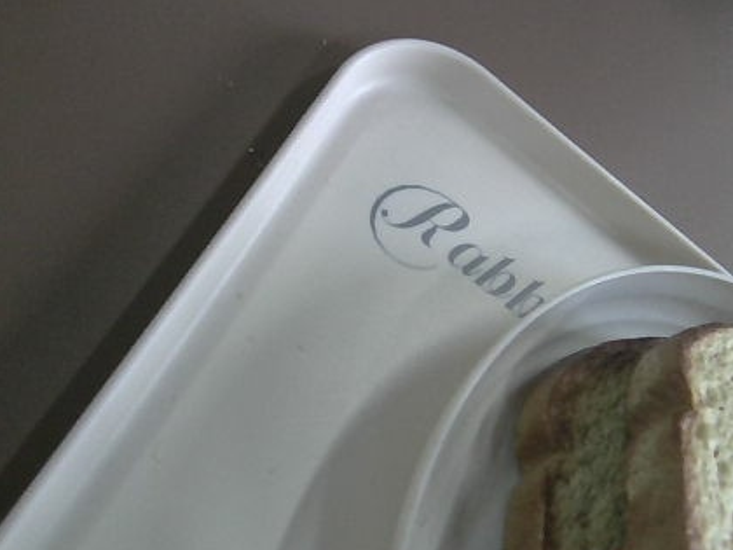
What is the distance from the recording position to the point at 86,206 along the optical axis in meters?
0.184

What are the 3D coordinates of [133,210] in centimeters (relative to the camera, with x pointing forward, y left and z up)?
(18.9, 5.4, 1.5)

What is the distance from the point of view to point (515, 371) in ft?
0.666

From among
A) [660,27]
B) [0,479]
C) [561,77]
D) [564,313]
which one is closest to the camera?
[0,479]

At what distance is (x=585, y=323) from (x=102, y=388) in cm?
12.0

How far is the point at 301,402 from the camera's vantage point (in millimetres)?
188

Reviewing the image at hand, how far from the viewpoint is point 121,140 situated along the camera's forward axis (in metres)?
0.192

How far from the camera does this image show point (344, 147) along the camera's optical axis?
212 millimetres

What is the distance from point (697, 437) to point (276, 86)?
0.436 ft

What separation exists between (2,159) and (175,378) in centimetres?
6.2

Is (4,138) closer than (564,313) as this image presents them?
Yes

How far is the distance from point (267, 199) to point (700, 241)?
0.150 metres

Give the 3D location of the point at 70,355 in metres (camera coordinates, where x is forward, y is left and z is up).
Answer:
(0.174, 0.063, -0.017)

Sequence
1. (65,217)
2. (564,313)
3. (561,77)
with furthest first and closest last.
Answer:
(561,77)
(564,313)
(65,217)

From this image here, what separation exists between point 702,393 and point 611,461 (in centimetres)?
2.4

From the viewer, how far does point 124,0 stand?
0.203 metres

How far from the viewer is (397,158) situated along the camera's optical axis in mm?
219

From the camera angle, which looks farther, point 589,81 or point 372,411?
point 589,81

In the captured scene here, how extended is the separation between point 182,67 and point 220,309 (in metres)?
0.065

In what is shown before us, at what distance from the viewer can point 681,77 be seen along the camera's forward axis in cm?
28.5

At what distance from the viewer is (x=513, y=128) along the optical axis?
0.239 meters

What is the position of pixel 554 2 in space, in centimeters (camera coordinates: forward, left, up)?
(26.9, -6.3, 9.1)

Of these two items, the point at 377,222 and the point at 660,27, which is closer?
the point at 377,222
